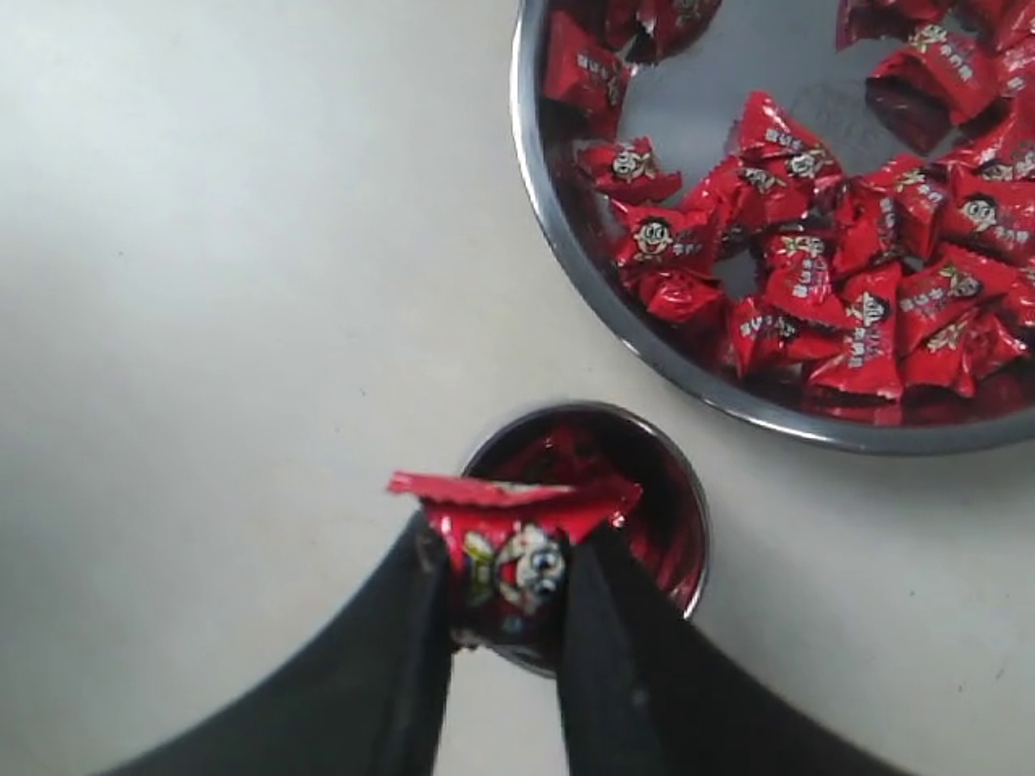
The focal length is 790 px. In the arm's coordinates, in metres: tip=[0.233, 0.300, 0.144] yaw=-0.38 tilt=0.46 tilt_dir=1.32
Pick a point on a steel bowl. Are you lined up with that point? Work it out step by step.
Steel bowl: at (728, 73)
Where the gripper would land: (511, 566)
Gap right in the picture ≈ 0.069 m
Gap up in the picture ≈ 0.153 m
Picture right, in the arm's axes = (cos(yaw), sin(yaw)) = (cos(-0.38), sin(-0.38)) = (0.929, -0.371)
Picture up, in the arm's axes = (-sin(yaw), cos(yaw)) = (0.371, 0.929)
Move = gap right · picture right + gap up · picture up = 0.069 · (0.929, -0.371) + 0.153 · (0.371, 0.929) = (0.121, 0.117) m
Target = tip + move = (0.233, 0.300) + (0.121, 0.117) = (0.354, 0.417) m
Distance to move = √(0.121² + 0.117²) = 0.168 m
Lined up (within 0.02 m)? 0.168 ≥ 0.02, so no
